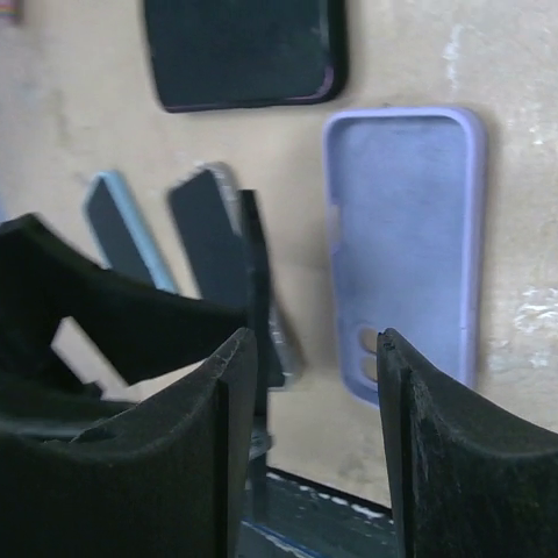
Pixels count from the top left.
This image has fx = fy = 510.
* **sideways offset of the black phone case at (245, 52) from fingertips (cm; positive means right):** -3.6
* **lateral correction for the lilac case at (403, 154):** right
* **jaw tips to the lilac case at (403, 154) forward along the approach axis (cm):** 10.0
